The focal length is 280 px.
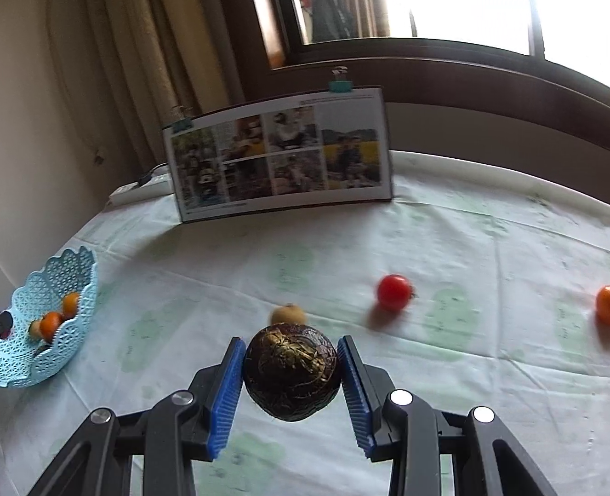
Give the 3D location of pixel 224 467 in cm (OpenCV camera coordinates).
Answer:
(-4.9, 13.5, 13.1)

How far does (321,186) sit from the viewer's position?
1.125 feet

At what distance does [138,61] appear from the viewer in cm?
59.2

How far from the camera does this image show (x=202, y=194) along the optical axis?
365 mm

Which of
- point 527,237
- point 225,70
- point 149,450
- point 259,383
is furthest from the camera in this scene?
point 225,70

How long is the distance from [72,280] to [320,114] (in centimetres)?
39.1

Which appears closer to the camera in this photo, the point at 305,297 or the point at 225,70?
the point at 305,297

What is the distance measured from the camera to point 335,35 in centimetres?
70.0

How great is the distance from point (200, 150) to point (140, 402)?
30.5 cm

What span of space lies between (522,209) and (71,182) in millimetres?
1068

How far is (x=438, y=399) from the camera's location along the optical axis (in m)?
0.148

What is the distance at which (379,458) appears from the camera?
0.190 ft

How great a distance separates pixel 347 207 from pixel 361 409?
284 millimetres

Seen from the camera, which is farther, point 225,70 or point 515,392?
point 225,70

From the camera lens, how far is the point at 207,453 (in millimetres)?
55

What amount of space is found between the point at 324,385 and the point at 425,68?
68.3 cm

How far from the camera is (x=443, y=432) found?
0.198ft

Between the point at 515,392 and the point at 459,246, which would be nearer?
the point at 515,392

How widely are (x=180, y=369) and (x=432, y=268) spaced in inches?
9.16

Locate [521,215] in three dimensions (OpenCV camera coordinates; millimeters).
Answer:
(268, -46, 274)

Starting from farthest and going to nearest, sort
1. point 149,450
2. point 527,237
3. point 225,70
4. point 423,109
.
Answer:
point 225,70, point 423,109, point 527,237, point 149,450

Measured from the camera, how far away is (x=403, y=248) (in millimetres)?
265

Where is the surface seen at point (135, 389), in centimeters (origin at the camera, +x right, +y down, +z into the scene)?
(-13.9, 11.4, 18.1)
